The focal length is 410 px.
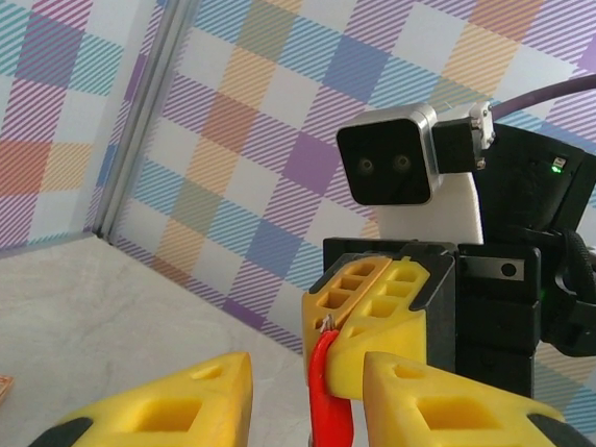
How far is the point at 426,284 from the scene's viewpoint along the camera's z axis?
0.151 m

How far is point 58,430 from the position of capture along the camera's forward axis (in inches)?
2.43

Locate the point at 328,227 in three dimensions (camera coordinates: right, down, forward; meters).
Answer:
(0.056, 0.008, 0.746)

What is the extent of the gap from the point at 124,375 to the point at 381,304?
0.452 metres

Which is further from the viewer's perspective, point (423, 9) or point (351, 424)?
point (423, 9)

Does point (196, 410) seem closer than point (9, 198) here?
Yes

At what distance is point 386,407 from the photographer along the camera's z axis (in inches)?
2.78

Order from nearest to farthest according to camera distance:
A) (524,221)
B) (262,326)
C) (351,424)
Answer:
1. (351,424)
2. (524,221)
3. (262,326)

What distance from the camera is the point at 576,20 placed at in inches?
23.50

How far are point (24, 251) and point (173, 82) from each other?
393 mm

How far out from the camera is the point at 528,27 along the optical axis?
0.615 m

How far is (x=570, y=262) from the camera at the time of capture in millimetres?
247

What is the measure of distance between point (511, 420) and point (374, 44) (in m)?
0.706

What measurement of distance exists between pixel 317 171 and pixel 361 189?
54.5cm

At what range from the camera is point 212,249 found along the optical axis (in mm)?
811

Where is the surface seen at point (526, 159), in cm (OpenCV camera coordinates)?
(13.0, -3.6, 22.8)

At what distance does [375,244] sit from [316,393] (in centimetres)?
9.2

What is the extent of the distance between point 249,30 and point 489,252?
0.676 m

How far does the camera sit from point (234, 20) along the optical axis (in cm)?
73.2

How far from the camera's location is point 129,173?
0.812 metres

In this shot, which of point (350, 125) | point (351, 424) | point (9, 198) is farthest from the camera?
point (9, 198)

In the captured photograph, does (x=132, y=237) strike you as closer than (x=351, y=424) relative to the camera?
No

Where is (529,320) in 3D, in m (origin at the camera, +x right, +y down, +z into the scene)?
(0.096, 0.040, 0.167)
